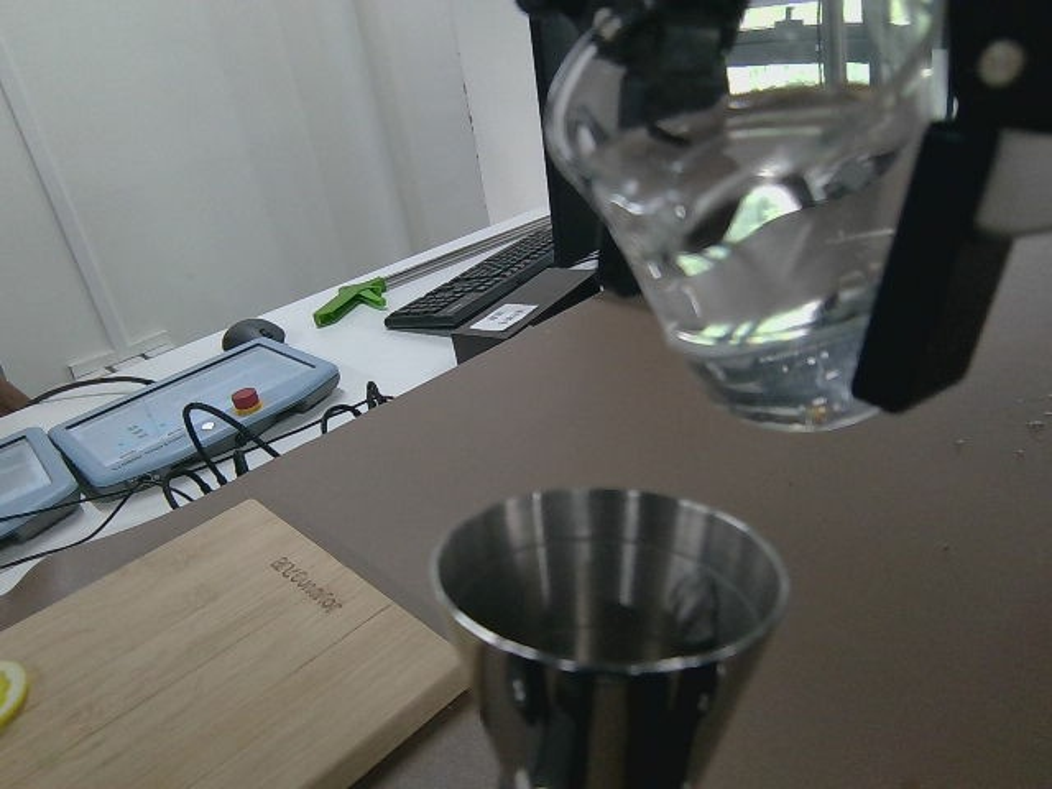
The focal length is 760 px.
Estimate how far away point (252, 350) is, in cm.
104.9
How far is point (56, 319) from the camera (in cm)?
219.0
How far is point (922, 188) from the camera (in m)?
0.087
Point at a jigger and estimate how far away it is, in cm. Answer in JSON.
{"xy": [612, 615], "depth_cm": 12.4}
